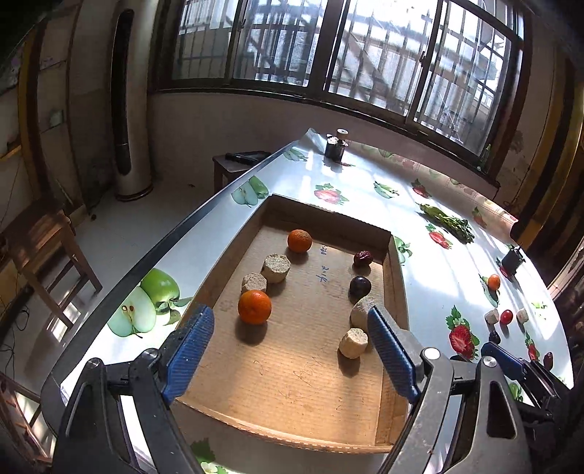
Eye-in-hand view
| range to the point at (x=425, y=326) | 24 centimetres |
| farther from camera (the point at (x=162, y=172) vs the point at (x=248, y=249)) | The point at (x=162, y=172) |
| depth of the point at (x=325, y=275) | 28 centimetres |
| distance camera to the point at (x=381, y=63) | 94 centimetres |
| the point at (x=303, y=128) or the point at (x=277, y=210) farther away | The point at (x=303, y=128) |
